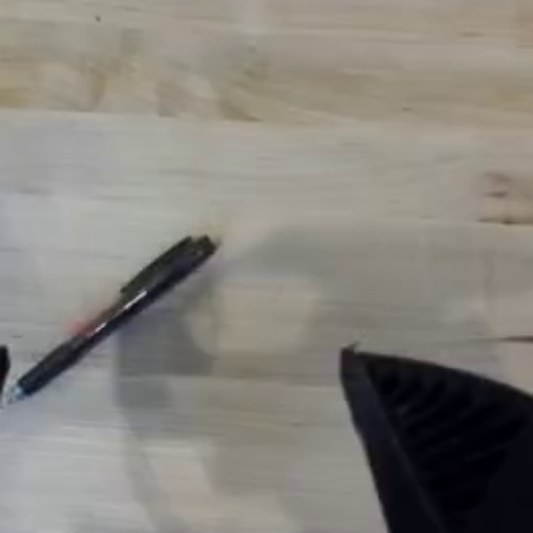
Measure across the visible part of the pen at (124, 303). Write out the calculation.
Physical span ≈ 13.4 cm
Opposite edges: (10, 393), (209, 238)
Span in pixels = √((209 − 10)² + (393 − 238)²) = 252 px
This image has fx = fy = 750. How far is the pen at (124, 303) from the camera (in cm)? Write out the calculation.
Distance from the camera = focal length × physical span ÷ span in pixels = 750 × 13.4 ÷ 252 = 39.9 cm
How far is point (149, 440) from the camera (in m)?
0.397
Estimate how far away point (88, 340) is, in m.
0.395
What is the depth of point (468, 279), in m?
0.384
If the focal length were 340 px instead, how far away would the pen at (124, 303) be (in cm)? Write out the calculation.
Distance from the camera = focal length × physical span ÷ span in pixels = 340 × 13.4 ÷ 252 = 18.1 cm
